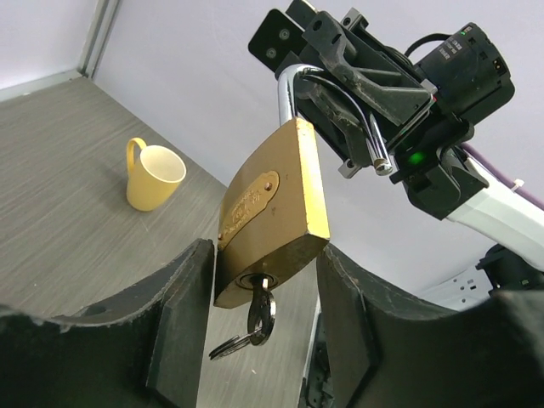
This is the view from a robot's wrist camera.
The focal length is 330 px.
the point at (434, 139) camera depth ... 11 in
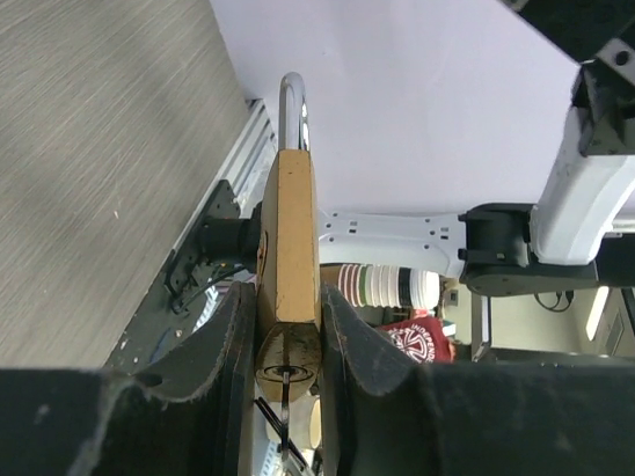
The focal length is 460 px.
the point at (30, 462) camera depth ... 1 in
